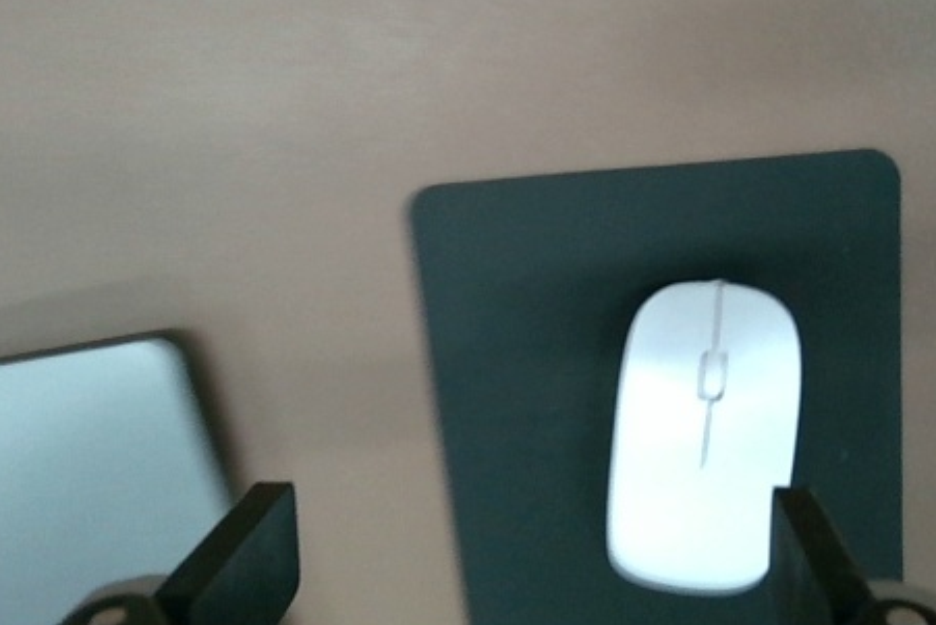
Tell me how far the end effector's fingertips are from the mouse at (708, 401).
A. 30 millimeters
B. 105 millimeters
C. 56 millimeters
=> B.
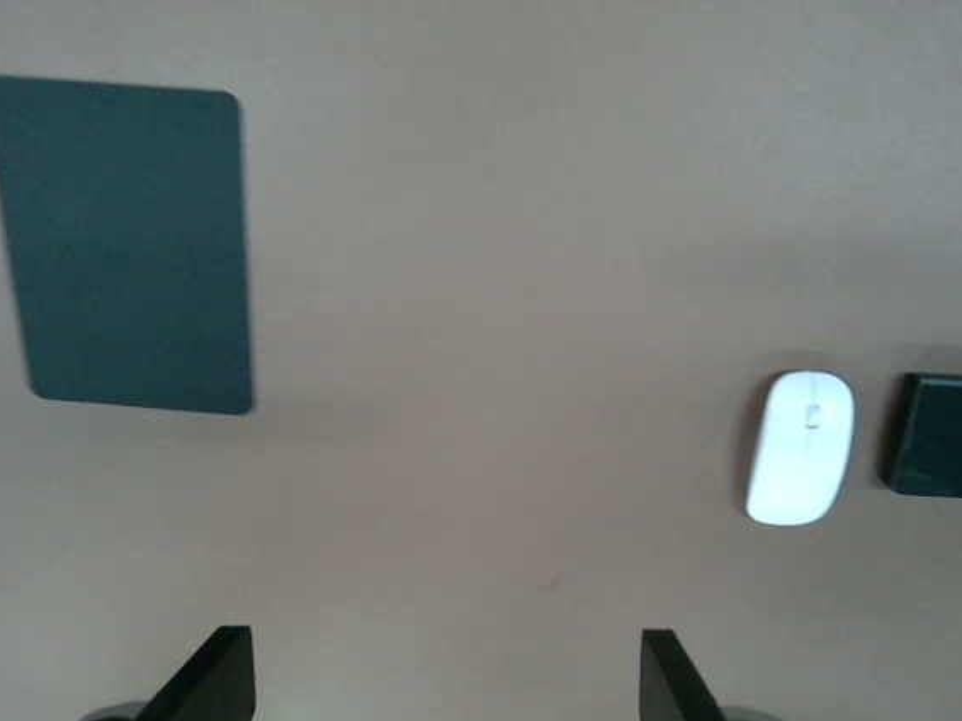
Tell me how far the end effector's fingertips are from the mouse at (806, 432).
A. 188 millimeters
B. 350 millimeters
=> B.
